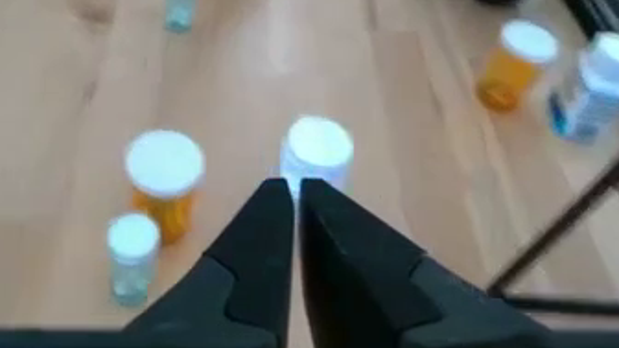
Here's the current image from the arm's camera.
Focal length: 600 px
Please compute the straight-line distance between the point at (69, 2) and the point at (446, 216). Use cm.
Approx. 37.0 cm.
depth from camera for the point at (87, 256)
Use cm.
Approx. 36.4 cm.
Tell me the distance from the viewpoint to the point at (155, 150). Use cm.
Approx. 34.4 cm.
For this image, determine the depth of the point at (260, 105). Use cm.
Approx. 47.9 cm.
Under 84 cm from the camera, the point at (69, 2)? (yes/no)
Yes.
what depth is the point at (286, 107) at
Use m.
Approx. 0.485 m.
